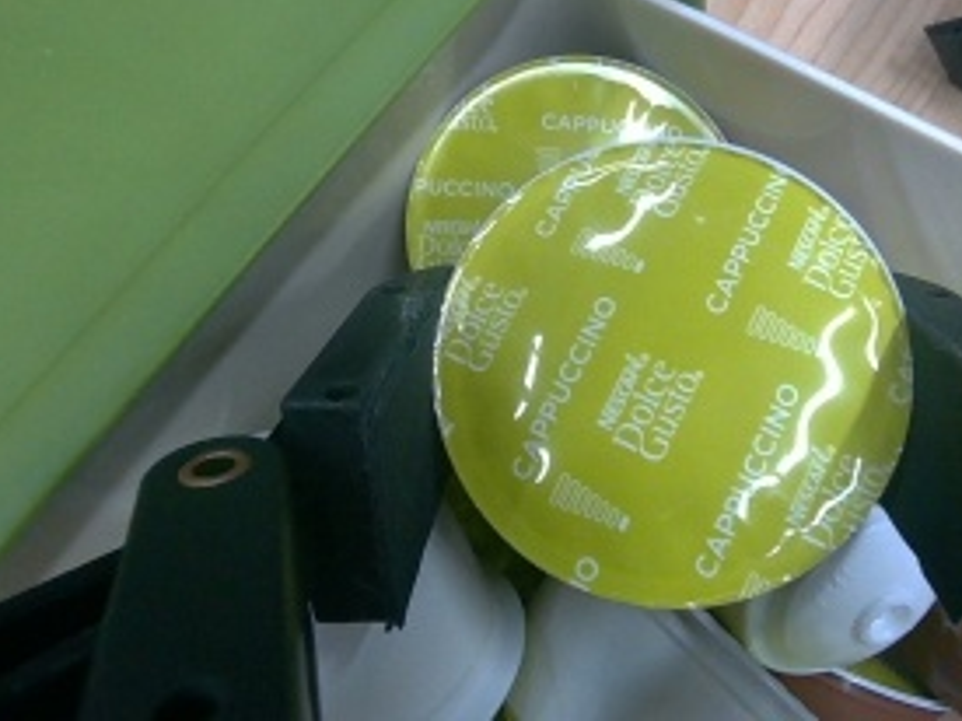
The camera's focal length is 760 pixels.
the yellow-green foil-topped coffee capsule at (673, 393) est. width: 5 cm
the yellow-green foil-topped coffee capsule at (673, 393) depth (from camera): 7 cm
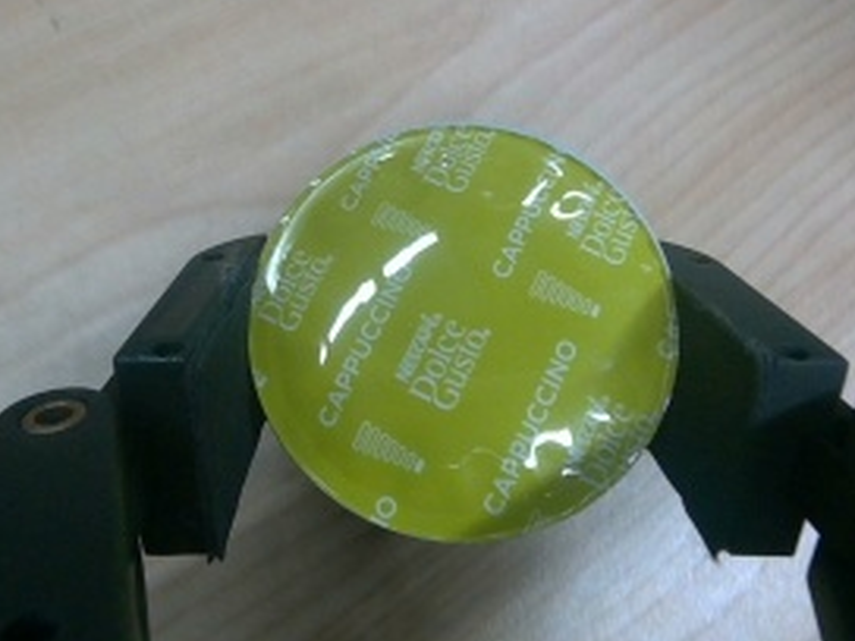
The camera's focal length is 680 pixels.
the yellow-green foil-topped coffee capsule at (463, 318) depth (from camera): 7 cm
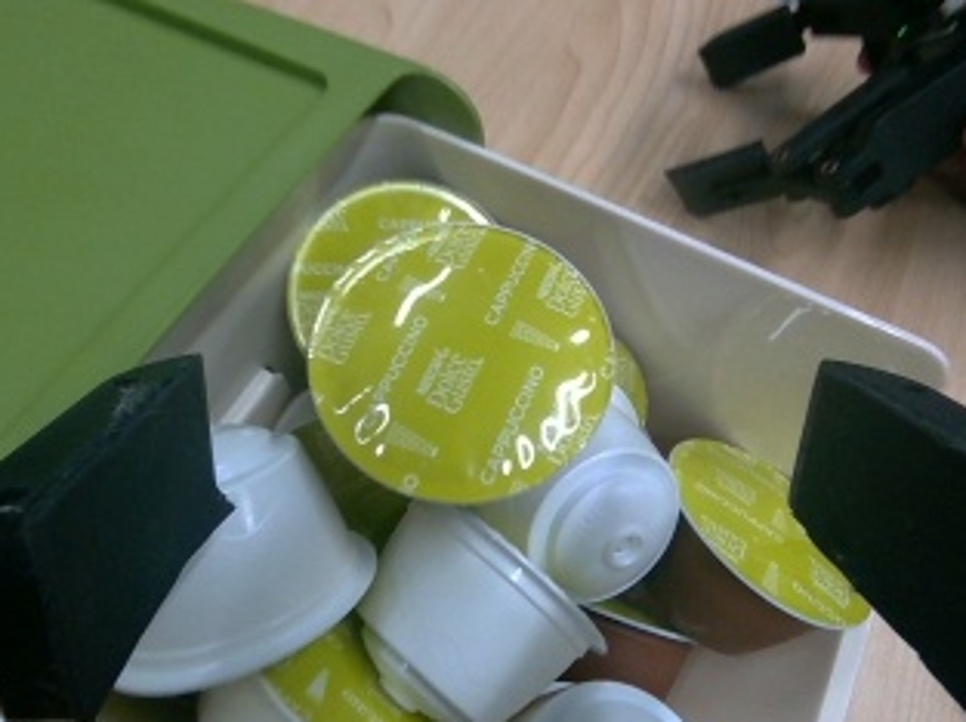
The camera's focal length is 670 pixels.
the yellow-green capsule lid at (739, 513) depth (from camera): 15 cm
